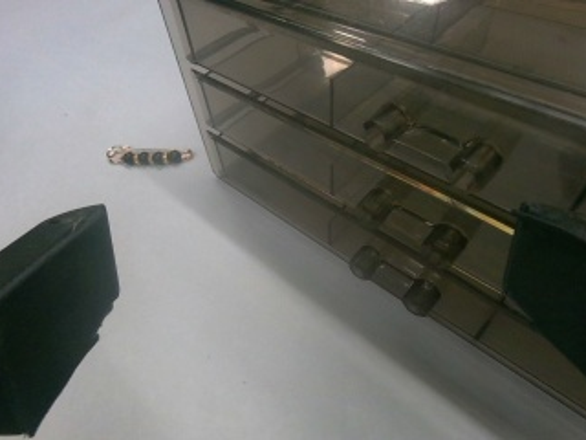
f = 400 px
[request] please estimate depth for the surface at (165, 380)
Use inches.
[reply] 6.2
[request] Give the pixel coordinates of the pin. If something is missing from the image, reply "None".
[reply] (149, 156)
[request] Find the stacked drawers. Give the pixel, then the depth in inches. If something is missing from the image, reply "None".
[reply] (405, 224), 5.4 in
